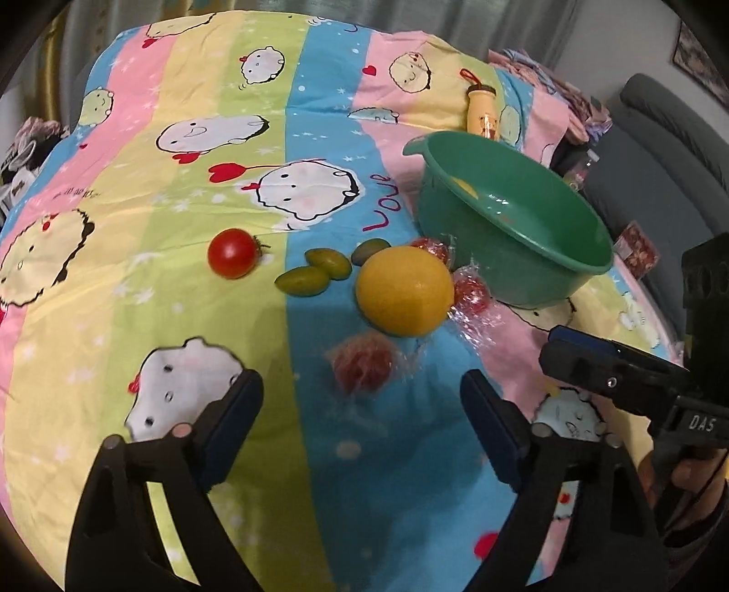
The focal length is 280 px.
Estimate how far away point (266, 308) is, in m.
0.164
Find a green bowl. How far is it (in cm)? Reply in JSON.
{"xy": [517, 241], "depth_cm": 15.5}
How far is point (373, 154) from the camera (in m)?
0.322
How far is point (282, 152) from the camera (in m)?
0.286
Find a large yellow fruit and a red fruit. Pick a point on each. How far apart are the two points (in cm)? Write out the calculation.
Large yellow fruit: pixel (403, 284), depth ≈ 14.6 cm
Red fruit: pixel (233, 251), depth ≈ 15.8 cm
Gap in the image plane ≈ 10.4 cm
Depth gap = 15.8 − 14.6 = 1.2 cm
Distance = √(gap in the image plane² + depth gap²) = √(10.4² + 1.2²) = 10.5 cm
